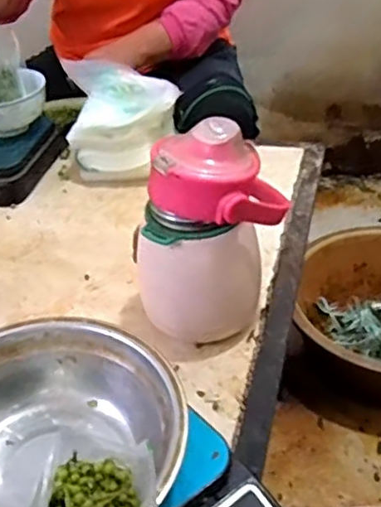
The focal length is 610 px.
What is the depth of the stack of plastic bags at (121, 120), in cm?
79.9
